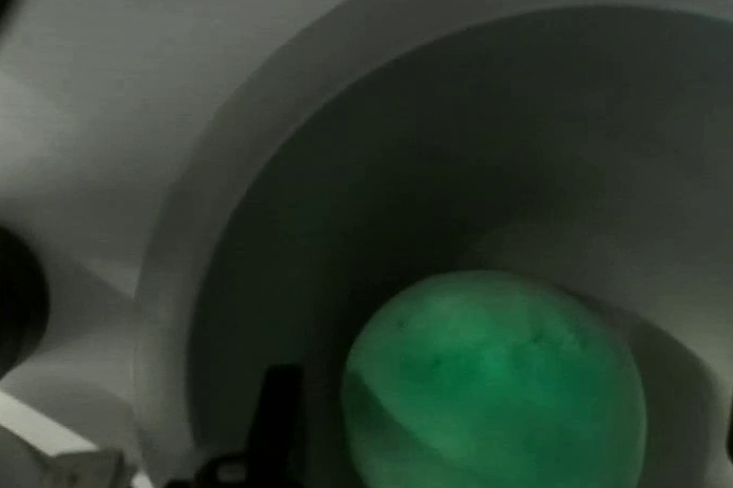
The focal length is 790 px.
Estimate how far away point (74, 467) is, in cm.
11.7
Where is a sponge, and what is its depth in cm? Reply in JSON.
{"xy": [495, 412], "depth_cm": 13.9}
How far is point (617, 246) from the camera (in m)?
0.149
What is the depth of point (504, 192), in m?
0.147
